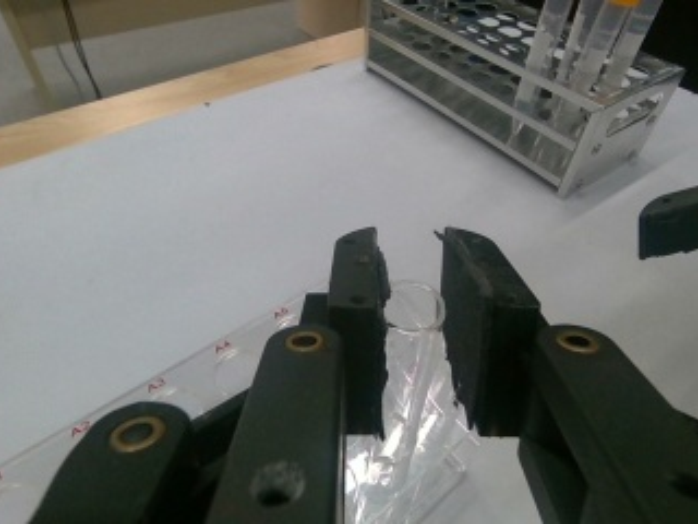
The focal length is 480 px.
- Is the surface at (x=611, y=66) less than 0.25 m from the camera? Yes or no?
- No
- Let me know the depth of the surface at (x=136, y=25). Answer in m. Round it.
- 1.37 m
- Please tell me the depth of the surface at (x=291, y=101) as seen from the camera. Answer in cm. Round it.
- 42 cm
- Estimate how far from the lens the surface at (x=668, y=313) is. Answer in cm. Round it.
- 27 cm
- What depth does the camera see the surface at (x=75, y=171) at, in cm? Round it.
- 35 cm
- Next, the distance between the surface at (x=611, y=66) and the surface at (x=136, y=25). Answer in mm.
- 1420 mm
